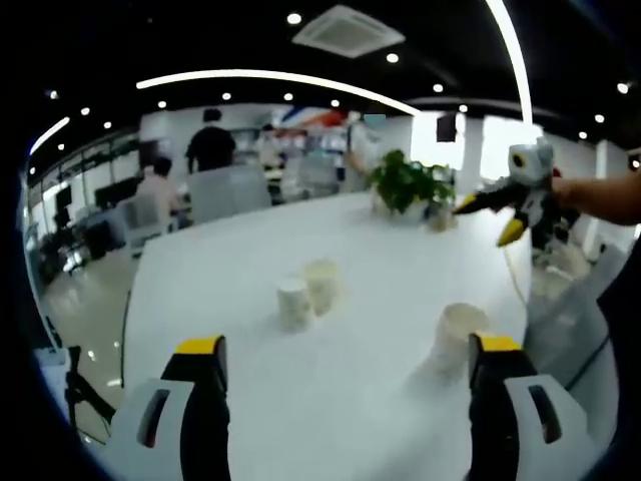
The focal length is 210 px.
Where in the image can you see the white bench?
(220,291)

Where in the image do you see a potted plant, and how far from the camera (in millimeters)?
(406, 190), 815 millimeters

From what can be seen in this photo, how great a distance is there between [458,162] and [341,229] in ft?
17.70

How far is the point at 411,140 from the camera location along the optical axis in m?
5.43

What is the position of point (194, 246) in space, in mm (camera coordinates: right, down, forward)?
(-543, -3, 655)

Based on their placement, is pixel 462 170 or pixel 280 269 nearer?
pixel 280 269

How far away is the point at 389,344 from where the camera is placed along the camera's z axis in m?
0.33

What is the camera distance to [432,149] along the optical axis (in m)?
5.11

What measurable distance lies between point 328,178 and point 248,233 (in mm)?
2304

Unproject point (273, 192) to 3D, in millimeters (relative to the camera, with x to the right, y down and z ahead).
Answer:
(-901, -715, 2681)

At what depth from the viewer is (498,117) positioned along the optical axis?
11.145 feet

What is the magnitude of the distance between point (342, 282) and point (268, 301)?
17.4 cm

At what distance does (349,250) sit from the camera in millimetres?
657

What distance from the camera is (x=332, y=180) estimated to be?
285.7 cm

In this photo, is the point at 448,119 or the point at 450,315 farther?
the point at 448,119

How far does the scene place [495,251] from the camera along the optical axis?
66.9 centimetres

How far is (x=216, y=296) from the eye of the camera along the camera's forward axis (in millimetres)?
418

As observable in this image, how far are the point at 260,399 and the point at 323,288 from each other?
0.703 feet

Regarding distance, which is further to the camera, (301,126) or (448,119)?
(301,126)
